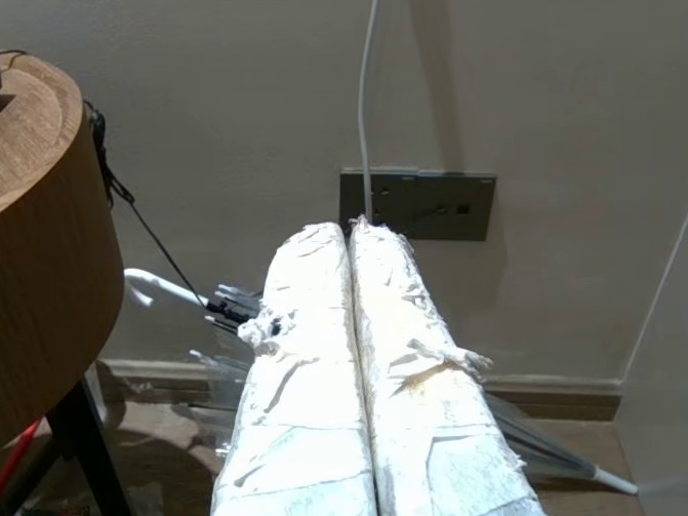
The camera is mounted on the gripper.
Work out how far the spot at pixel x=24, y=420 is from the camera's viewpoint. Approx. 0.418 m
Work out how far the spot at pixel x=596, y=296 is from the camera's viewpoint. Approx. 0.881 m
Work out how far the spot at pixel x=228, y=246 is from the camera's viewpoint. Approx. 0.843 m
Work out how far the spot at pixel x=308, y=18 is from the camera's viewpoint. Approx. 0.671 m
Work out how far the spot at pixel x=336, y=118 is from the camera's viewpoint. Approx. 0.737 m
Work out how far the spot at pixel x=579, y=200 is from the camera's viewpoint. Approx. 0.797 m
